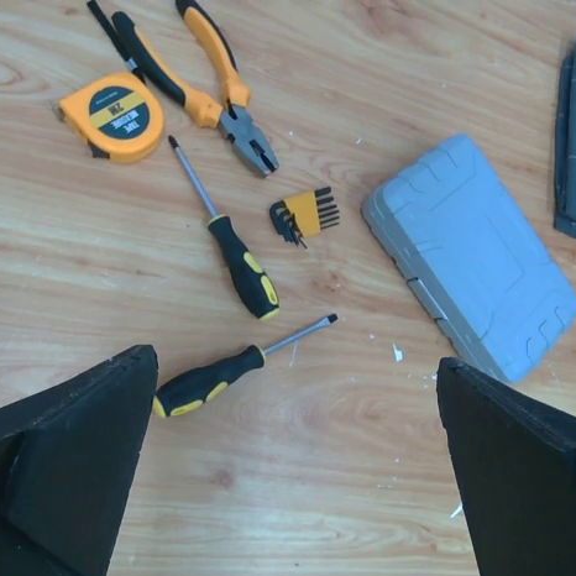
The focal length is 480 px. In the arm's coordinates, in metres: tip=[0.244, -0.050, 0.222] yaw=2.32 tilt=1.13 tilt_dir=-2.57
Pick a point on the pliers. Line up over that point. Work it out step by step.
Pliers: at (232, 120)
Going straight down, the gripper lands at: (198, 385)
Gap right in the picture ≈ 0.012 m
Gap up in the picture ≈ 0.203 m
Picture right, in the arm's axes = (cos(yaw), sin(yaw)) = (cos(2.32), sin(2.32)) = (-0.681, 0.732)
Picture up, in the arm's axes = (-sin(yaw), cos(yaw)) = (-0.732, -0.681)
Move = gap right × picture right + gap up × picture up = 0.012 × (-0.681, 0.732) + 0.203 × (-0.732, -0.681) = (-0.157, -0.129) m
Goal = tip + move = (0.244, -0.050) + (-0.157, -0.129) = (0.087, -0.179) m
Length of the move = √((-0.157)² + (-0.129)²) = 0.203 m
Lined up before moving (within 0.02 m)? 0.203 ≥ 0.02, so no
